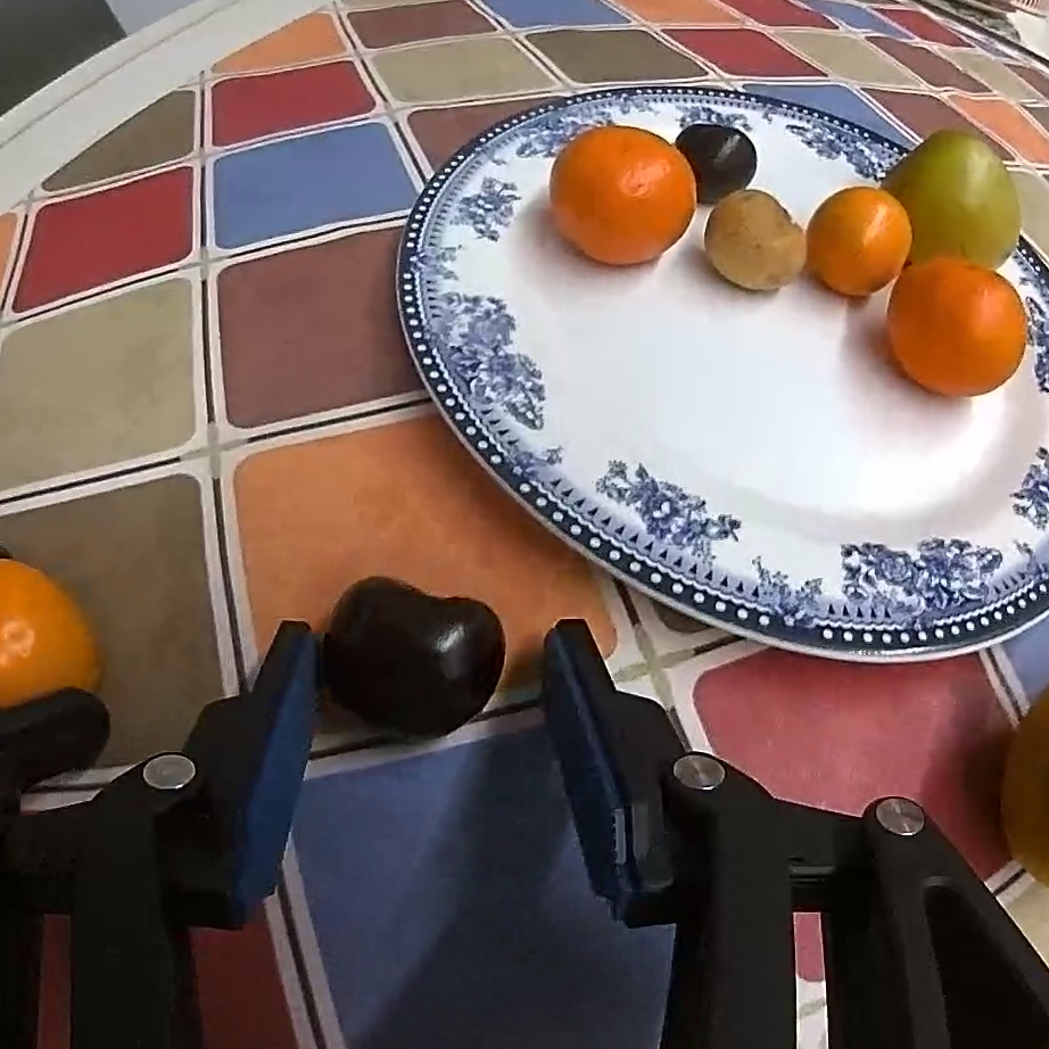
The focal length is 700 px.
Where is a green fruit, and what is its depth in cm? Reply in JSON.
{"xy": [955, 189], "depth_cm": 15.0}
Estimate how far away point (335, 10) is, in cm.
34.5
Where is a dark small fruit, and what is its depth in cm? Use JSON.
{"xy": [411, 661], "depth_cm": 10.7}
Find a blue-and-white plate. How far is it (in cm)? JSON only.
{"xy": [734, 451], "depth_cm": 14.7}
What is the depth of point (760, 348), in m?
0.165
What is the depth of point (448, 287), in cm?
17.2
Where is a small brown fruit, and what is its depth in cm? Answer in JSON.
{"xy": [752, 240], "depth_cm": 16.4}
